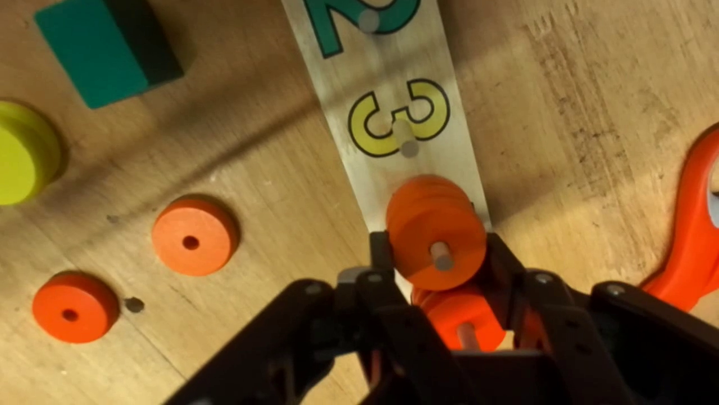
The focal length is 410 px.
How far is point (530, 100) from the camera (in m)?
0.174
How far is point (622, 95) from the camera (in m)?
0.175
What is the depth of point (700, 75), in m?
0.172
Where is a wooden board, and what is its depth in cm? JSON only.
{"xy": [380, 72], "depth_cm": 16.5}
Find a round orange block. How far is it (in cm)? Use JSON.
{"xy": [76, 308], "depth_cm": 19.9}
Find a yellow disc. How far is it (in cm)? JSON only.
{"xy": [28, 139], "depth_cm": 16.0}
